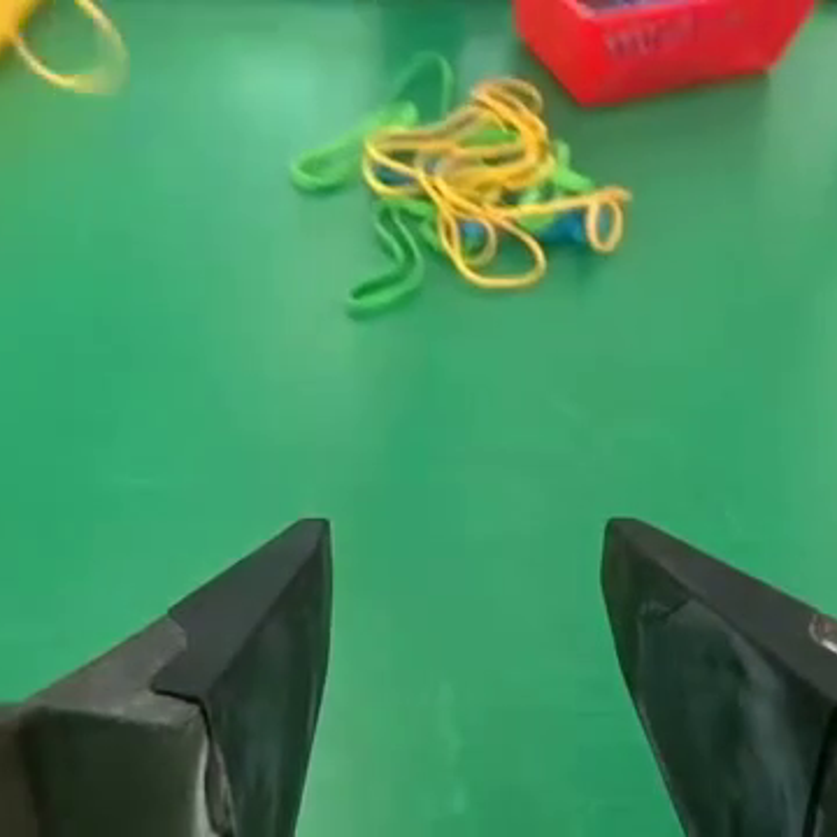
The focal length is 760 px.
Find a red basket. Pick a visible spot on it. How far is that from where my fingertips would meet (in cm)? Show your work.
Where the fingertips would meet: at (467, 557), depth ≈ 11.0 cm
Red basket: at (626, 47), depth ≈ 38.5 cm
Forward = object depth - fingertip depth = 38.5 - 11.0 = 27.5 cm
Right of the fingertips ≈ 10.8 cm
Down from the fingertips ≈ -21.3 cm
Distance = sqrt(forward^2 + right^2 + down^2) = sqrt(27.5^2 + 10.8^2 + (-21.3)^2) = 36.4 cm
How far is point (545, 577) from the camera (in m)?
0.246
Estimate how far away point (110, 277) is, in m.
0.339
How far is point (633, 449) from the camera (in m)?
0.276
